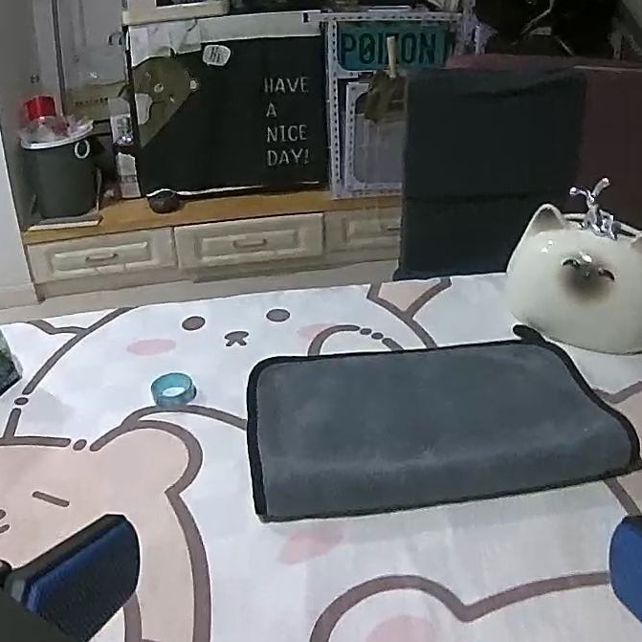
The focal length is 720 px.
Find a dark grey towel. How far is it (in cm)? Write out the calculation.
Position in the image: (432, 427)
Opposite edges: (246, 445), (605, 402)
Apparent size = sqrt((605 - 246)^2 + (445 - 402)^2) = 362 px
True size: about 30.4 cm
Distance = focal length * true size / apparent size = 720 * 30.4 / 362 = 60.5 cm
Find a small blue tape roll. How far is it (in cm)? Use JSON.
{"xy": [175, 387], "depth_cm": 63.5}
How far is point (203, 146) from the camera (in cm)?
219.4
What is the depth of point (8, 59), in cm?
192.5
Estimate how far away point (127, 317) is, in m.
0.74
